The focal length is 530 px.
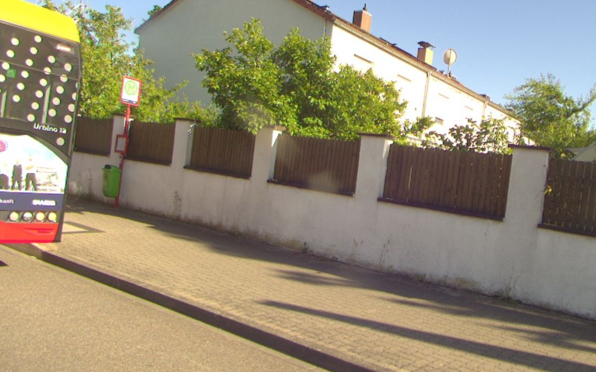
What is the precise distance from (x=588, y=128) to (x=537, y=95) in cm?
189

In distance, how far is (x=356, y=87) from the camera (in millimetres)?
11280

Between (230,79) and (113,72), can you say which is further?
(113,72)

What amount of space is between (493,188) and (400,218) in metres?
1.58

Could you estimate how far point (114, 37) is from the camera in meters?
17.5

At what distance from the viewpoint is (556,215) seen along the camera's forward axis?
21.8 ft

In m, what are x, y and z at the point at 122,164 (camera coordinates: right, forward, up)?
(-4.10, 13.48, 0.48)

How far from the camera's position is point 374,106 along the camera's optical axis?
43.7 ft

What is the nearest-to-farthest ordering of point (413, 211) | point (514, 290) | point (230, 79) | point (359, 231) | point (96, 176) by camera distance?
point (514, 290)
point (413, 211)
point (359, 231)
point (230, 79)
point (96, 176)

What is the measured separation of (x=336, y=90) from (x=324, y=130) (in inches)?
35.0

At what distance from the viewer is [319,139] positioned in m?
10.9

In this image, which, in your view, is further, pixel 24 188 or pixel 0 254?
pixel 0 254

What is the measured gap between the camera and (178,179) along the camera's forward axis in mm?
12186

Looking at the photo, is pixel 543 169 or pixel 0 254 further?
pixel 0 254

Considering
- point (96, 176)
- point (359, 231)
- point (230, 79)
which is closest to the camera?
point (359, 231)

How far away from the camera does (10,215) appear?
6.33m

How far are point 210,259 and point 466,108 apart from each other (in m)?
18.4

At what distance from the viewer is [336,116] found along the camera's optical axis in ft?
37.1

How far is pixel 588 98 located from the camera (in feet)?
49.3

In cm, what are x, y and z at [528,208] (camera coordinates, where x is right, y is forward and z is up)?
(313, 680, -29)

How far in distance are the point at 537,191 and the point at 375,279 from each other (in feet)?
8.80

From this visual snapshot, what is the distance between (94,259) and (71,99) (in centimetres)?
229

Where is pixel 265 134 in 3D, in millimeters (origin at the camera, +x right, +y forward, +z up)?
(-581, 10384, 952)
